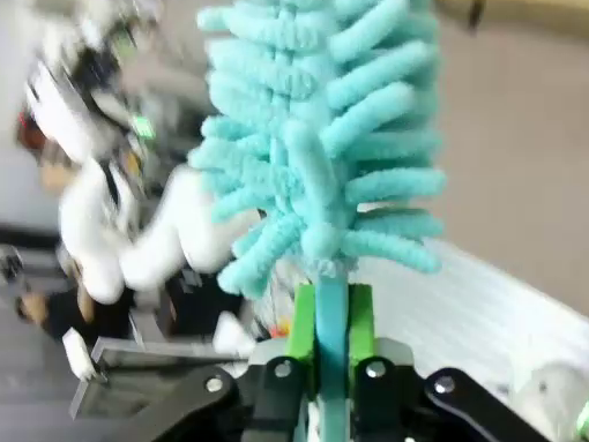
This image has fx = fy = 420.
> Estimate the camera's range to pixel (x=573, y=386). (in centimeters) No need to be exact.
Pixel (x=573, y=386) lies at roughly 55cm from the camera.
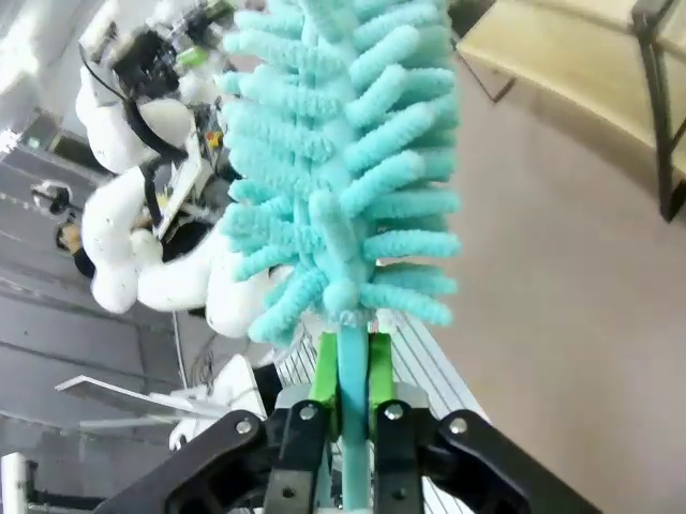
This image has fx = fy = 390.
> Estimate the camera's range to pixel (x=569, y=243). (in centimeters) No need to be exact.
Pixel (x=569, y=243) lies at roughly 51cm from the camera.
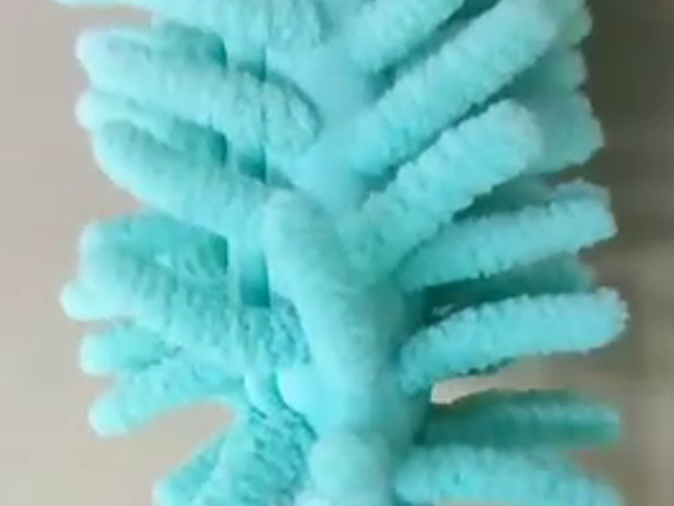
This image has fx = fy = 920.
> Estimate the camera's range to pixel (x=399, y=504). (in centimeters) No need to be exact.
Pixel (x=399, y=504) lies at roughly 11cm from the camera.
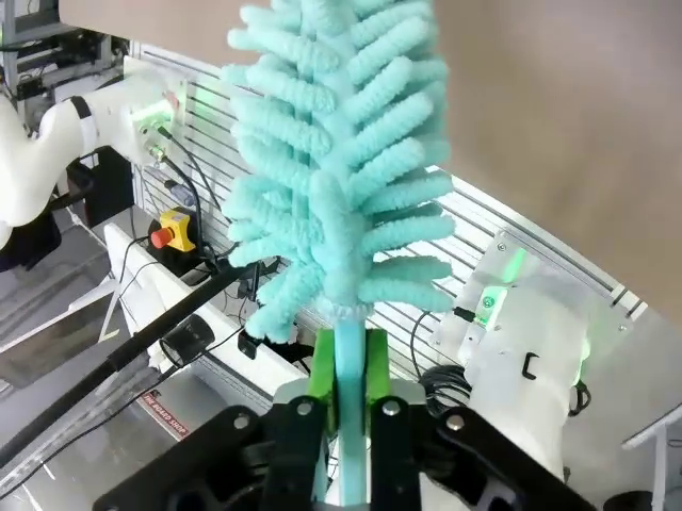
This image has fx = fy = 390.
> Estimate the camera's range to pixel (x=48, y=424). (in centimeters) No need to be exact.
Pixel (x=48, y=424) lies at roughly 32cm from the camera.
